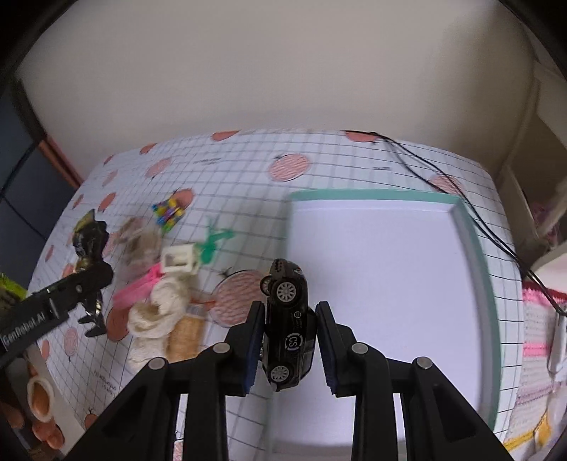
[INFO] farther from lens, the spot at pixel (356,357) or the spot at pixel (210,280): spot at pixel (210,280)
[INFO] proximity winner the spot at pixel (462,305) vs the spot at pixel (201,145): spot at pixel (462,305)
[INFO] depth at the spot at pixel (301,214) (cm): 27.2
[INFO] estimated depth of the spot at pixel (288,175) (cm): 32.1
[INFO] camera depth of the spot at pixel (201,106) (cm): 43.1
